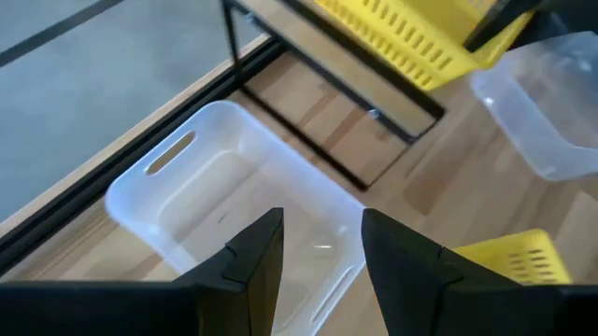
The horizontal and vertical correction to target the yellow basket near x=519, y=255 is 22.2 centimetres to the right and 13.8 centimetres down.
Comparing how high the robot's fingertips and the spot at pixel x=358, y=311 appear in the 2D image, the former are higher.
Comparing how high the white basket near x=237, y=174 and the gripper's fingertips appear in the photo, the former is higher.
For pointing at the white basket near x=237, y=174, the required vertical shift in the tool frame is down.
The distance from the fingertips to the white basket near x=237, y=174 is 25.0 centimetres.
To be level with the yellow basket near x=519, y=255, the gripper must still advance 17.3 centimetres.
